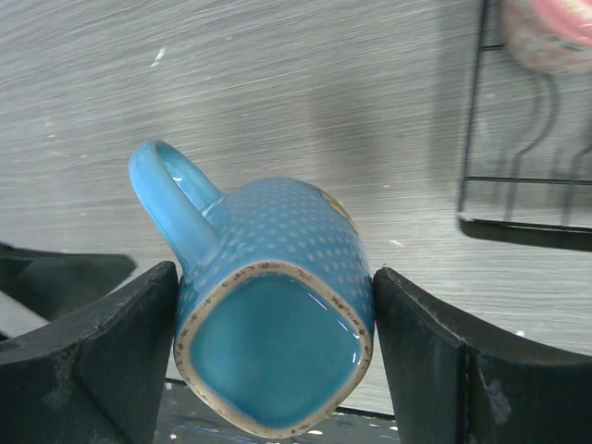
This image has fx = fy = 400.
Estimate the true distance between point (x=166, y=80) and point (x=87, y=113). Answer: 12.0 centimeters
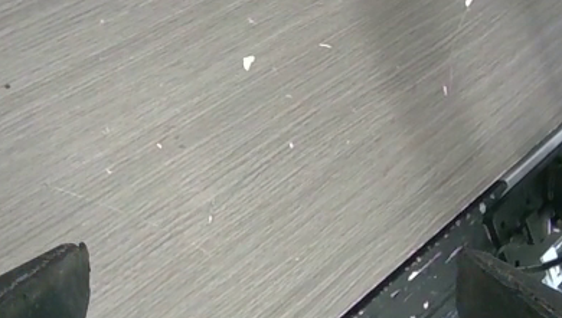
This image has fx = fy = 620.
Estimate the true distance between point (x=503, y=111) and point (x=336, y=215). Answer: 20.6 centimeters
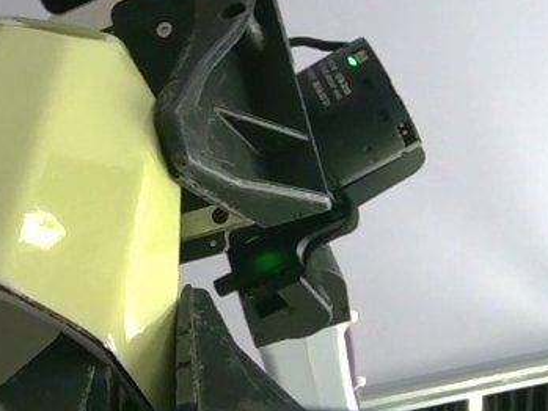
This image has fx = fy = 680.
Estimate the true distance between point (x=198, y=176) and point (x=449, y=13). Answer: 71.3 centimeters
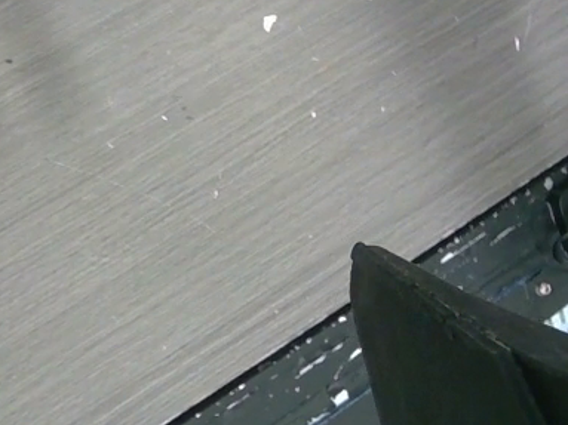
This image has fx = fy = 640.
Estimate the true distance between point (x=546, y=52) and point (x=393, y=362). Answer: 40.3 centimeters
